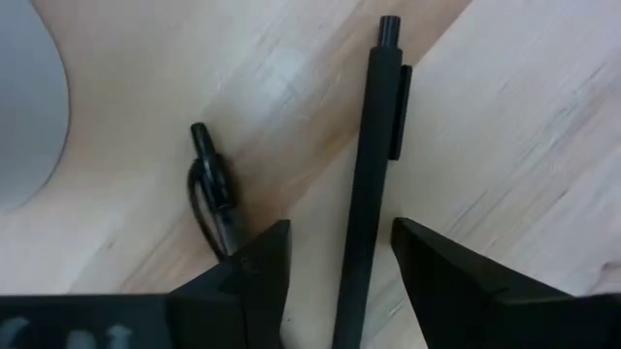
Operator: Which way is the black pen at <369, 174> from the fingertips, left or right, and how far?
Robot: 7mm to the right.
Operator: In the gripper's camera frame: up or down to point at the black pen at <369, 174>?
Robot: Head up to aim at the black pen at <369, 174>.
